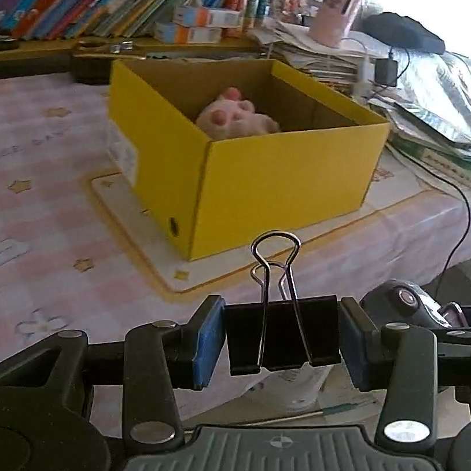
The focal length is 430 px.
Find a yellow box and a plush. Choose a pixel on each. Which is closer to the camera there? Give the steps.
Yellow box: at (212, 197), depth ≈ 34.3 cm
Plush: at (228, 116), depth ≈ 50.6 cm
Depths: 34.3 < 50.6
Closer to the camera: yellow box
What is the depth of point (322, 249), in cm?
43.6
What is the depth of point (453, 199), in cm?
61.8
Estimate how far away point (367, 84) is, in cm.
89.8
